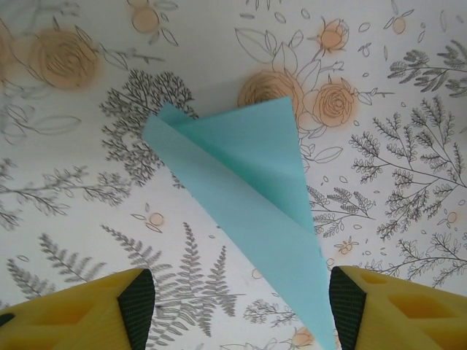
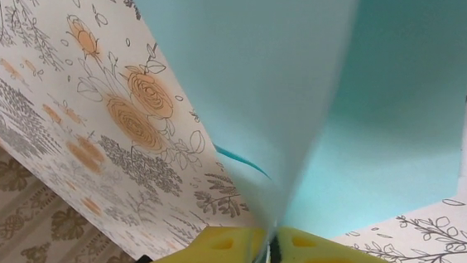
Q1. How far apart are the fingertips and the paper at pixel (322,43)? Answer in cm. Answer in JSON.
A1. {"value_cm": 5.7}

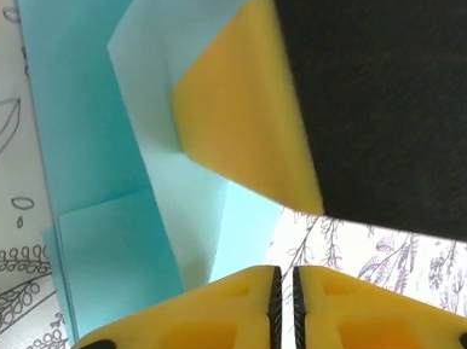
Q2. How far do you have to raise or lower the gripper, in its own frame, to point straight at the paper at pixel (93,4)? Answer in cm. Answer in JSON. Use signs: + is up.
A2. {"up_cm": 4.6}

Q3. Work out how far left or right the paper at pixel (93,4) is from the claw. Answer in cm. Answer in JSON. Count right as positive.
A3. {"right_cm": -4.7}

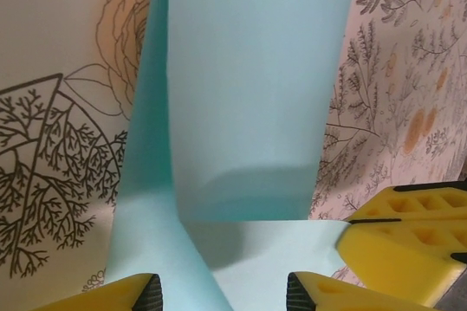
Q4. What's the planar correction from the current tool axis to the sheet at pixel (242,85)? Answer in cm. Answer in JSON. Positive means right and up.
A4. {"right_cm": 0.6, "up_cm": 4.6}

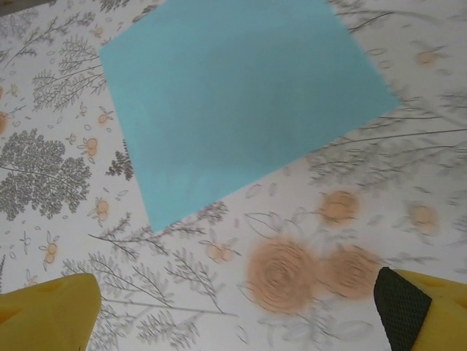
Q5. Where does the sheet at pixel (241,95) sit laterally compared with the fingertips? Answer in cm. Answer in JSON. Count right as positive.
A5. {"right_cm": 0.4}

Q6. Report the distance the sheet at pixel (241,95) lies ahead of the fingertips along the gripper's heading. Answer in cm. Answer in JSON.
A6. {"value_cm": 14.9}

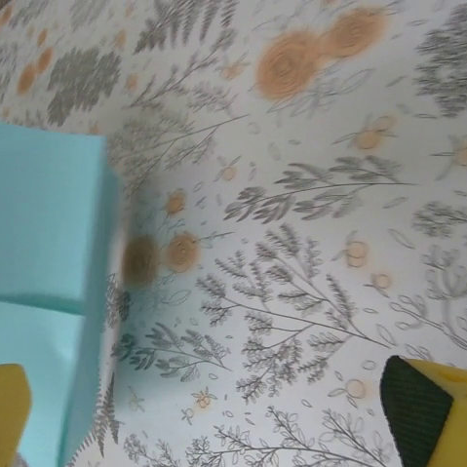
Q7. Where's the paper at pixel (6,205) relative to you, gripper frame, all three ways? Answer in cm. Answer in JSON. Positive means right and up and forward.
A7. {"right_cm": -10.4, "up_cm": 0.1, "forward_cm": 11.7}

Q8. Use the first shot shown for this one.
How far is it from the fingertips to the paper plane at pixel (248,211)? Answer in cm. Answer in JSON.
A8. {"value_cm": 7.0}

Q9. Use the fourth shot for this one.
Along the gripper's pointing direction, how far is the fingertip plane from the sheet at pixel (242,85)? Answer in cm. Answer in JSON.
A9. {"value_cm": 4.6}

